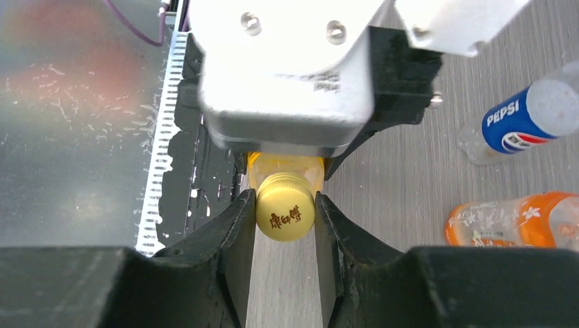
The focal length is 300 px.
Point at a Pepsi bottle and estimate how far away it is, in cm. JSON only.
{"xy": [533, 119], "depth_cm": 28.6}
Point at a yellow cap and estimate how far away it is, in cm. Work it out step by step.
Pixel: (284, 208)
Opposite edges: (285, 173), (285, 241)
Span in the image = 241 - 173 = 68 px
Physical span ≈ 3.4 cm
Depth = focal length · physical span / span in the image = 300 · 3.4 / 68 = 15.0 cm
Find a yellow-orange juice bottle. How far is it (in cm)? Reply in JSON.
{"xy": [286, 177], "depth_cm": 15.1}
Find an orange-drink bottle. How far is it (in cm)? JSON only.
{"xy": [531, 221], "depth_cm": 24.4}
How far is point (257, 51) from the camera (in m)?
0.067
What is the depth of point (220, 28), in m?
0.068
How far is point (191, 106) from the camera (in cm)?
12.5
